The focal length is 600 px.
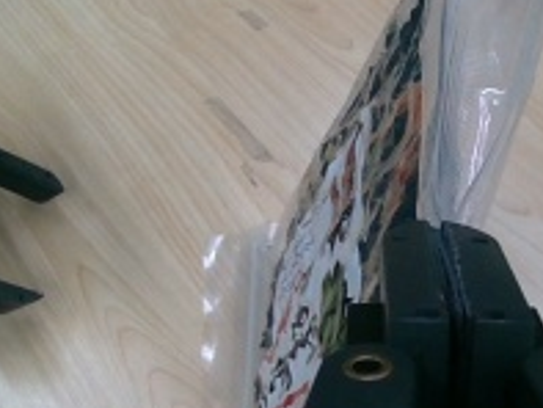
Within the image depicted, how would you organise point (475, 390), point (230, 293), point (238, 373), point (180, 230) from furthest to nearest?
point (180, 230), point (230, 293), point (238, 373), point (475, 390)

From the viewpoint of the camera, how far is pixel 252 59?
41.8cm

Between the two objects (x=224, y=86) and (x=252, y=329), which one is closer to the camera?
(x=252, y=329)

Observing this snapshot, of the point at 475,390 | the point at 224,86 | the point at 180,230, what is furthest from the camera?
the point at 224,86

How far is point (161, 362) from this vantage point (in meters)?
0.33

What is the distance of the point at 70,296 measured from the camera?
35.0cm

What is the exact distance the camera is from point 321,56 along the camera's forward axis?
0.41m

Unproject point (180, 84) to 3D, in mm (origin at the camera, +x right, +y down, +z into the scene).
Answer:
(-57, -77, 414)

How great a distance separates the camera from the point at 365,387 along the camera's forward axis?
0.07m

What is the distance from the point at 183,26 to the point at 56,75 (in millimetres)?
88

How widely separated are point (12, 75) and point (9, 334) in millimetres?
177

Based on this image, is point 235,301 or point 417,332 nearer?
point 417,332

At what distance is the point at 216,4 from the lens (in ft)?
1.46

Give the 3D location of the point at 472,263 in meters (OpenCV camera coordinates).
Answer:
(0.031, 0.009, 0.089)

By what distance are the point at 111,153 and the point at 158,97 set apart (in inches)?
1.88

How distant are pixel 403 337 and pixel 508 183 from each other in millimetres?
303

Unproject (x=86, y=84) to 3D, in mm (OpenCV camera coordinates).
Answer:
(-116, -76, 421)

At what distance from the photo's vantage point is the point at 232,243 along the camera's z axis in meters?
0.35

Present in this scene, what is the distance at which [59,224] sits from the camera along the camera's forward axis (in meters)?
0.37

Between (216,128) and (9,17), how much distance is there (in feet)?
0.57

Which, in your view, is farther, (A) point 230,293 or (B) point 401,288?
(A) point 230,293

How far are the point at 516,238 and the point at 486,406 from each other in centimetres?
28.2

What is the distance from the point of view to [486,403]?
0.245 ft
